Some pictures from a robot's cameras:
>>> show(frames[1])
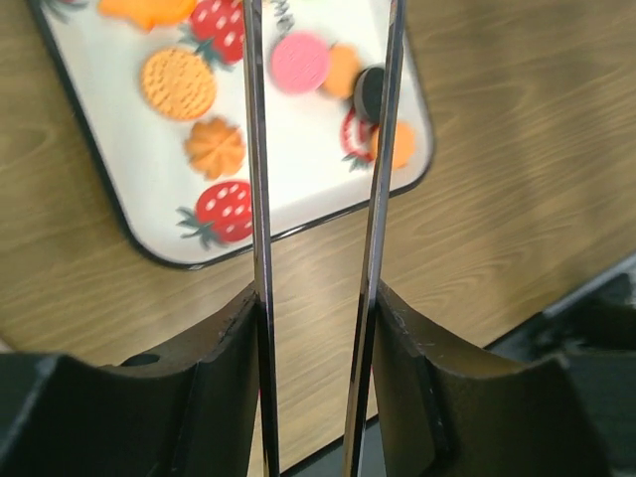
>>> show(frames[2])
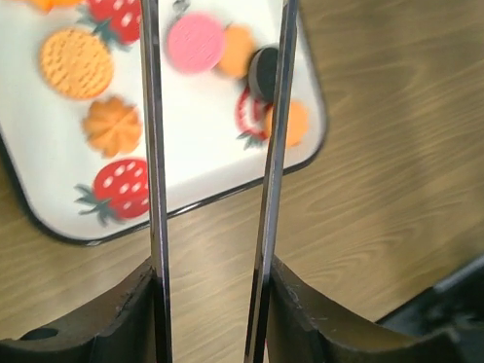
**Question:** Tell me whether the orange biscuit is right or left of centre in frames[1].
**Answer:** left

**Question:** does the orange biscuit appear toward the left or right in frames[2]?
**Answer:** left

